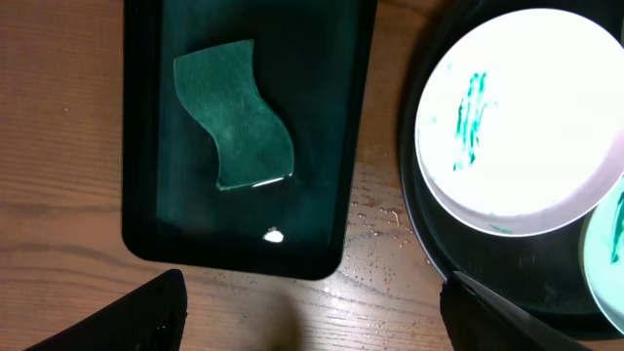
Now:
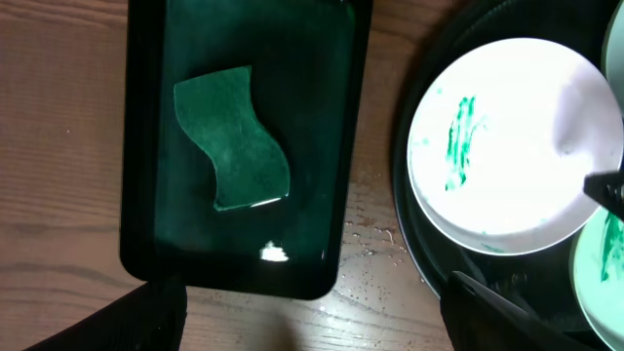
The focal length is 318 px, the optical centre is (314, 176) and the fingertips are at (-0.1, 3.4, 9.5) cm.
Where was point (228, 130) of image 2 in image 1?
[230, 107]
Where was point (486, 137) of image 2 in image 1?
[497, 115]
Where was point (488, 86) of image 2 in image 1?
[500, 62]
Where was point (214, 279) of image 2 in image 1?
[216, 260]
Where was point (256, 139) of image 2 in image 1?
[259, 117]
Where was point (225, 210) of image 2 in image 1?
[228, 189]
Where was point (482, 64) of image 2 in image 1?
[494, 38]
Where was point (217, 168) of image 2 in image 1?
[220, 146]
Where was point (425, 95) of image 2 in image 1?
[435, 69]
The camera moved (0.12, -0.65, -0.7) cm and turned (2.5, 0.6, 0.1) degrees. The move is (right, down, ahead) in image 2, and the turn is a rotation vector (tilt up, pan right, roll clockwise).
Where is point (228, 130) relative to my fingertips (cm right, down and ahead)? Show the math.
Match in image 1: (230, 107)
Lens distortion: small
Without the rotation = (230, 107) rotated by (-2.5, -0.6, -0.1) degrees = (227, 121)
Disparity in y = 121 − 130 = -9 px, too small to triangulate
Estimated depth ≈ 26.8 cm
Right of the camera = (x − centre x) × depth ÷ focal length = (228 − 314) × 26.8 ÷ 318 = -7.2 cm
Down from the camera = (y − centre y) × depth ÷ focal length = (130 − 176) × 26.8 ÷ 318 = -3.9 cm
Offset = (right, down, depth) − fingertips = (-7.2, -3.9, 26.8) − (-0.1, 3.4, 9.5) = (-7.1, -7.3, 17.3) cm
If I closed now, would that point be between the fingertips? no
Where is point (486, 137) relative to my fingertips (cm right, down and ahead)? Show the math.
Match in image 1: (497, 115)
Lens distortion: small
Without the rotation = (497, 115) rotated by (-2.5, -0.6, -0.1) degrees = (491, 129)
Disparity in y = 129 − 137 = -8 px, too small to triangulate
Estimated depth ≈ 28.7 cm
Right of the camera ≈ 15.7 cm
Down from the camera ≈ -3.5 cm
Offset = (right, down, depth) − fingertips = (15.7, -3.5, 28.7) − (-0.1, 3.4, 9.5) = (15.8, -6.9, 19.2) cm
If I closed now, would that point be between the fingertips? no
